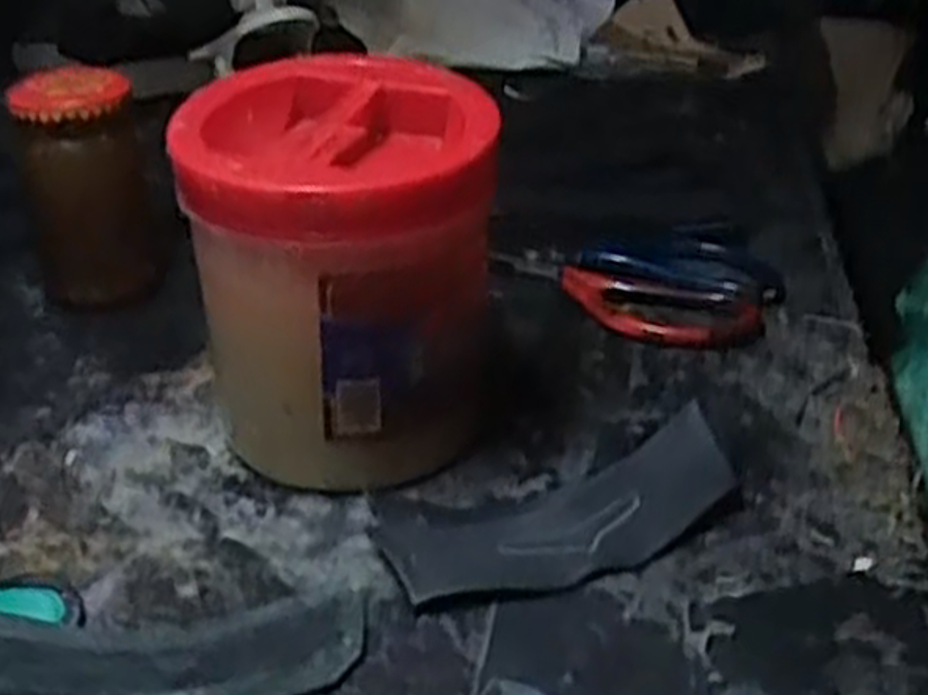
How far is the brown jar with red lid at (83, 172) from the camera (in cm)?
60.9
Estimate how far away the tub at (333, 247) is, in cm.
48.1
